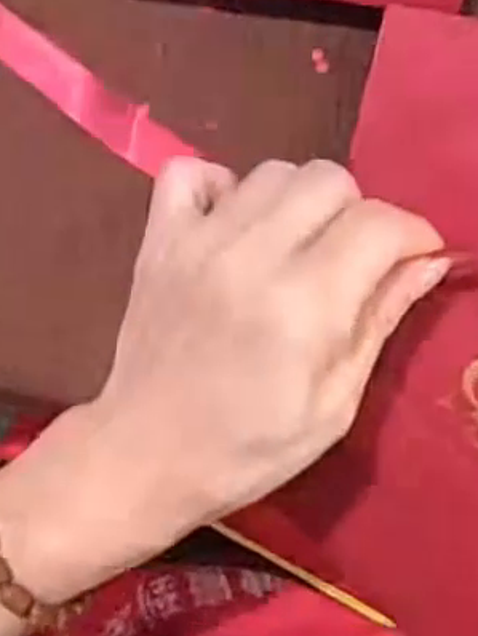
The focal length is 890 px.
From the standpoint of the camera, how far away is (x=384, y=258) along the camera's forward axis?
0.799 feet

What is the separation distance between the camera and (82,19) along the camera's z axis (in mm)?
465

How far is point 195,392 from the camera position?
0.788 feet

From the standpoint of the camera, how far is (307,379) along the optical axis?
0.236 m

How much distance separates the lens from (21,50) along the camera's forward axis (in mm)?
365

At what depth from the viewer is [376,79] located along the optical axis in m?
0.349

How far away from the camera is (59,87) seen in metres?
0.366

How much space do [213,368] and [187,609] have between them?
18.4 centimetres

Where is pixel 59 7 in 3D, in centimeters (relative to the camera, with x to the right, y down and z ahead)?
(-9.4, -16.3, 45.8)

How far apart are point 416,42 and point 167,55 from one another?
17.9 centimetres

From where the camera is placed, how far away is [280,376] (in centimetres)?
23.6

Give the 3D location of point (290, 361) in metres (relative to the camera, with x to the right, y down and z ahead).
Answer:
(0.013, 0.011, 0.235)

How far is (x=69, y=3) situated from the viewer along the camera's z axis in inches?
18.08

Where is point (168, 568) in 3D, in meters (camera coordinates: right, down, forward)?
(-0.032, 0.111, 0.399)
